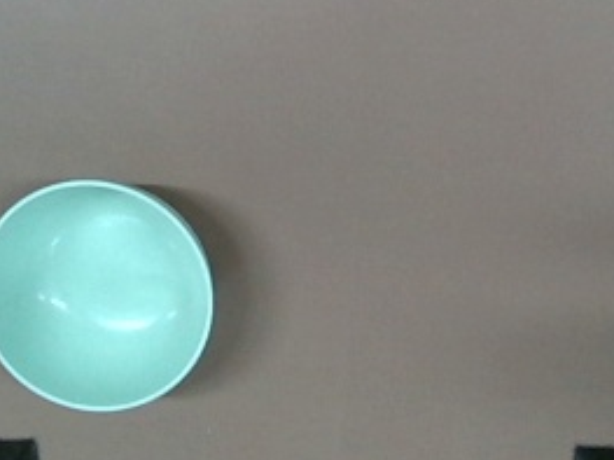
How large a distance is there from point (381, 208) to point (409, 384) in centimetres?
11.2

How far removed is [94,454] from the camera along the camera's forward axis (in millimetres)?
606

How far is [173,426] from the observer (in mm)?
595

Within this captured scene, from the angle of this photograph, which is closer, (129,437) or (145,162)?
(145,162)

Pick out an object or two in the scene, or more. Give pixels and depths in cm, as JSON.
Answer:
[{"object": "sage-green bowl", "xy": [92, 297], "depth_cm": 57.5}]

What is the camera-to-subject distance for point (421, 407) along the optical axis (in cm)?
57.2

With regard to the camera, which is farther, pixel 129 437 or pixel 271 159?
pixel 129 437

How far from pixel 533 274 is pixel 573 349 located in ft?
0.176

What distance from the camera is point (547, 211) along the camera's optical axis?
533mm

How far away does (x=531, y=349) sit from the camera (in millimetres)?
555

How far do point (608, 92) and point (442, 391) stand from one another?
0.685 feet

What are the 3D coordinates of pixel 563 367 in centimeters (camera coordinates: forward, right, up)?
(55.6, 15.8, -8.4)

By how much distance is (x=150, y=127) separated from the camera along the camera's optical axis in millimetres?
550

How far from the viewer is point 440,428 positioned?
57.4cm

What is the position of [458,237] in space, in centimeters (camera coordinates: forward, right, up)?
(54.3, 9.2, -0.4)

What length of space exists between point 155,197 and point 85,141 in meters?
0.060

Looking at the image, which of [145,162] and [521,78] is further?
[145,162]

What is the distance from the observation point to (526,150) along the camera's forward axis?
1.725 feet
